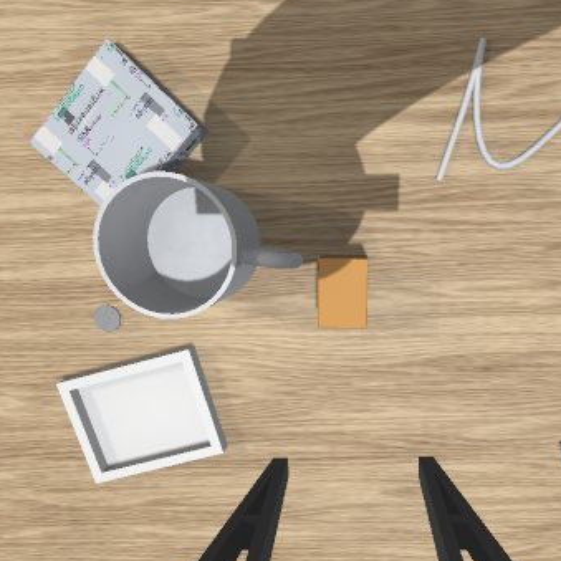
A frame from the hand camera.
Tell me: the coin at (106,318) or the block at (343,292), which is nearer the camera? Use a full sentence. Of the coin at (106,318) and the block at (343,292), the shallower in depth is the block.
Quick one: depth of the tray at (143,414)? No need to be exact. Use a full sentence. Along the camera's viewing axis, the tray at (143,414) is 43 cm out.
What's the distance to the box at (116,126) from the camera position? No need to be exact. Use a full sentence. The camera sees the box at (116,126) at a depth of 38 cm.
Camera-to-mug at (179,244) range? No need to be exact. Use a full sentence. The mug at (179,244) is at a depth of 41 cm.
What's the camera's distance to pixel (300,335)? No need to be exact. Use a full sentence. The camera sees pixel (300,335) at a depth of 41 cm.
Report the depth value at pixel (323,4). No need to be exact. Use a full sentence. Measured from the camera, pixel (323,4) is 38 cm away.
